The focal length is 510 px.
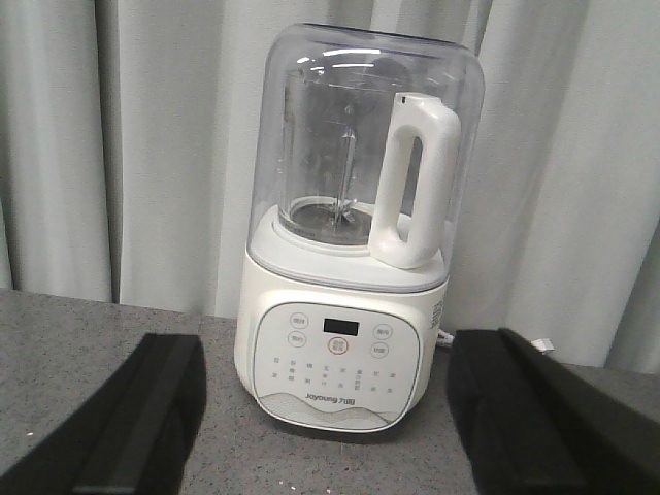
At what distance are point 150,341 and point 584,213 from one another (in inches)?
23.82

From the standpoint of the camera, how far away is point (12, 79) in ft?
1.94

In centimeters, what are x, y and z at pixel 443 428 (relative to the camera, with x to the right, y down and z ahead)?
(11.6, 20.2, 52.7)

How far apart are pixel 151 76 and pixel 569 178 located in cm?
48.4

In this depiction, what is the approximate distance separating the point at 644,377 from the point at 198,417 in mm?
708

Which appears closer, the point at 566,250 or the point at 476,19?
the point at 476,19

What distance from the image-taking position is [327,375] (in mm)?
458

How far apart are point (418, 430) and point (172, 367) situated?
1.561 feet

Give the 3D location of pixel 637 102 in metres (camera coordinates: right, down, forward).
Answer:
(0.329, -0.138, 0.555)

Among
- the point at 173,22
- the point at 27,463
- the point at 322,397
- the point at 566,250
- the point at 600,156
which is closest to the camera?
the point at 27,463

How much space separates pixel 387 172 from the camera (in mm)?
454

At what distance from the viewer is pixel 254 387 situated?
1.549 ft

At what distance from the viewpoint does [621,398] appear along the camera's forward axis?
2.005 feet

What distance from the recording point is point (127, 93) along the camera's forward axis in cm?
55.8

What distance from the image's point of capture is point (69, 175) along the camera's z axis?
605 millimetres

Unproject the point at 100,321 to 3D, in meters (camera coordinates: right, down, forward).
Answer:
(-0.281, 0.110, 0.629)

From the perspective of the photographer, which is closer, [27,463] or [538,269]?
[27,463]

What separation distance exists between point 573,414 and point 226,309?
61.4 centimetres

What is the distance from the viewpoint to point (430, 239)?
17.57 inches

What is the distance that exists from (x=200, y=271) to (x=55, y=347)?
17.9 centimetres

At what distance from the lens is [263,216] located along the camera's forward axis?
20.98 inches

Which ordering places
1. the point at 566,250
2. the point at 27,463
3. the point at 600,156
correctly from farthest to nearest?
the point at 566,250, the point at 600,156, the point at 27,463

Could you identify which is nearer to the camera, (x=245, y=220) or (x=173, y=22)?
(x=173, y=22)
